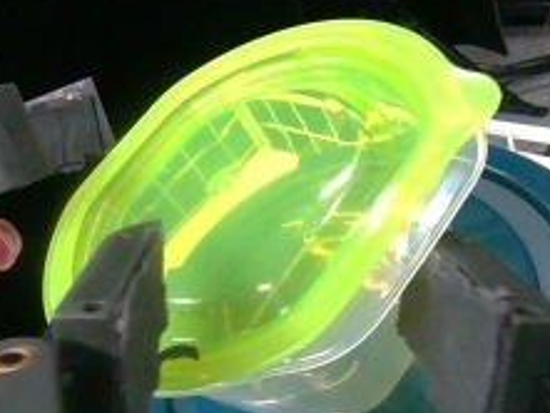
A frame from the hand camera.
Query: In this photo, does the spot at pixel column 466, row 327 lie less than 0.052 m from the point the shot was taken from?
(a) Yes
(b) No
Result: b
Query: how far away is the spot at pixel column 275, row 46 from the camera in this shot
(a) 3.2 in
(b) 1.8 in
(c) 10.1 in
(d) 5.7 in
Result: d
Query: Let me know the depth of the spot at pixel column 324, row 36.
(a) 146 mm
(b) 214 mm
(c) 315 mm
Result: a
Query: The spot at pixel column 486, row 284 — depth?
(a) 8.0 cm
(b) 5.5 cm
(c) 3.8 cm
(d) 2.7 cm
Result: a
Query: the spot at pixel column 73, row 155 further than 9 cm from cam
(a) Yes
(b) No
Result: a
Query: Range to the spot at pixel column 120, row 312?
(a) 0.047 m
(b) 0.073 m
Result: b
